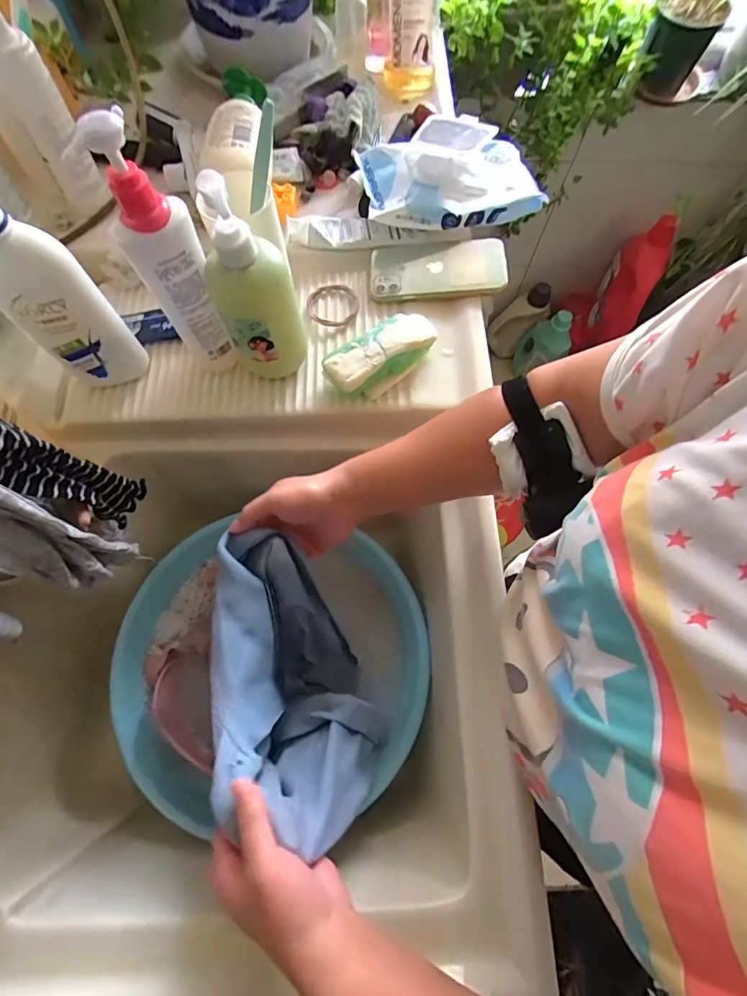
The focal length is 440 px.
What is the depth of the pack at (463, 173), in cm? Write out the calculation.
Opposite edges: (368, 212), (547, 196)
True span ~ 20.6 cm
Span in pixels = sqrt((547 - 368)**2 + (212 - 196)**2) = 180 px
Depth = focal length * true span / span in pixels = 440 * 20.6 / 180 = 50.4 cm
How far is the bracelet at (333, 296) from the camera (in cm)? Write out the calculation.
Opposite edges: (305, 306), (359, 306)
True span ~ 6.0 cm
Span in pixels = 359 - 305 = 54 px
Depth = focal length * true span / span in pixels = 440 * 6.0 / 54 = 48.9 cm
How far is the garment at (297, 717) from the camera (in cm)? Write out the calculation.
Opposite edges: (292, 546), (292, 853)
True span ~ 29.0 cm
Span in pixels = 853 - 546 = 307 px
Depth = focal length * true span / span in pixels = 440 * 29.0 / 307 = 41.6 cm
